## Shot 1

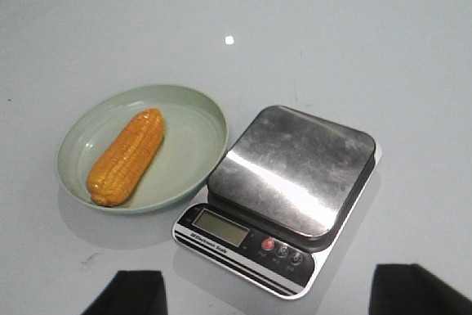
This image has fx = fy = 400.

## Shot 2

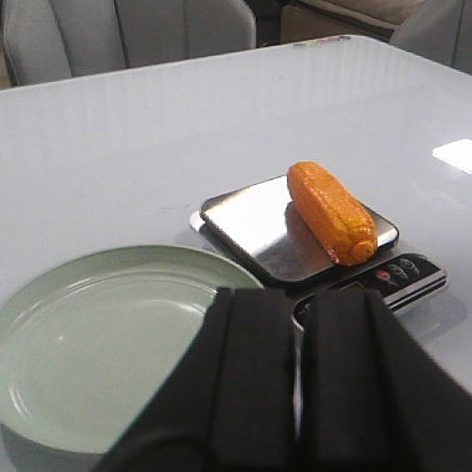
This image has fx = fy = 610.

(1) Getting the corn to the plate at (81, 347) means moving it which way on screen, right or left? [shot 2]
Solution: Left
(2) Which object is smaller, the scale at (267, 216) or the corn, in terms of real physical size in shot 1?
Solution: The corn
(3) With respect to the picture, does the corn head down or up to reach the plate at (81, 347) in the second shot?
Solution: Down
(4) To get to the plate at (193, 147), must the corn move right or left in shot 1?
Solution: Right
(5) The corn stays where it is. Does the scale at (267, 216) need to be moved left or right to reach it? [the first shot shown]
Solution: Left
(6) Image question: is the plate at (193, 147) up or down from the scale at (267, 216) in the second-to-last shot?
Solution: Up
